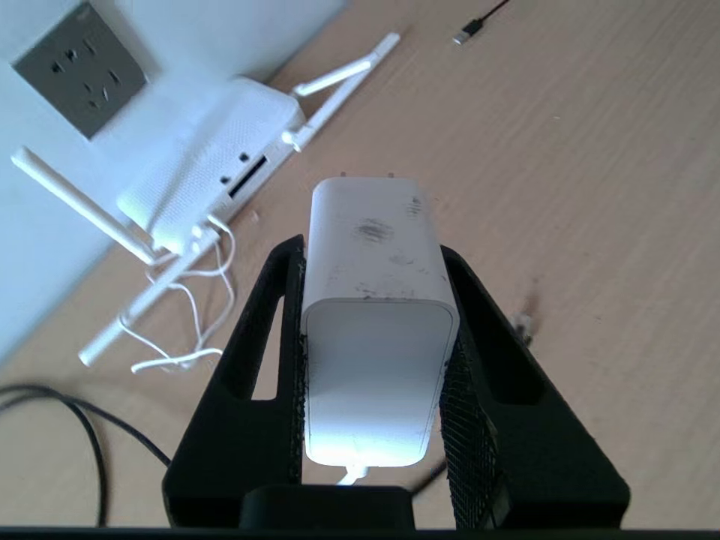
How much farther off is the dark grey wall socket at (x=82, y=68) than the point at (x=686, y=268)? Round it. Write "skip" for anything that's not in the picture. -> Around 8 cm deeper.
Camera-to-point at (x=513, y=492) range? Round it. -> The camera is 6 cm from the point at (x=513, y=492).
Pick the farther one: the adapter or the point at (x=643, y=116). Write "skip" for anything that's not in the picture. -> The point at (x=643, y=116), I'd say.
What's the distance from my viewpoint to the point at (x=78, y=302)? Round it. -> Close to 49 cm.
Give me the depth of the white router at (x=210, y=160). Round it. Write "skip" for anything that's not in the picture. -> I'd say 48 cm.
